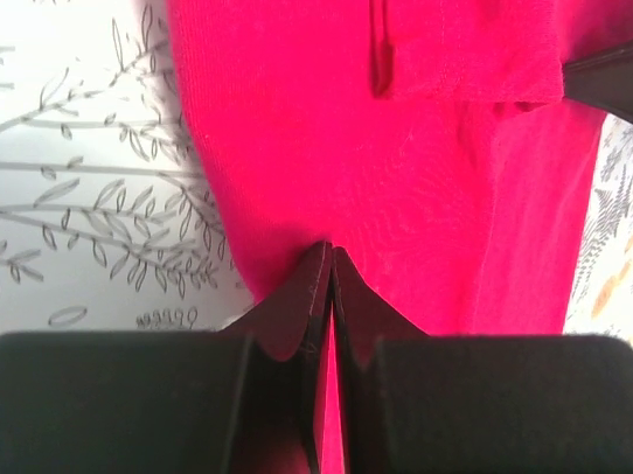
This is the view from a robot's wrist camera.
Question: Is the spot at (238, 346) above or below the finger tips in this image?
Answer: below

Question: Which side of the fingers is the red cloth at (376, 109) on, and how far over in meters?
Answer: 0.015 m to the right

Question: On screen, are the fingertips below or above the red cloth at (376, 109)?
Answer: below

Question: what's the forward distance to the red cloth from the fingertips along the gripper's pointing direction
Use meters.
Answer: approximately 0.031 m

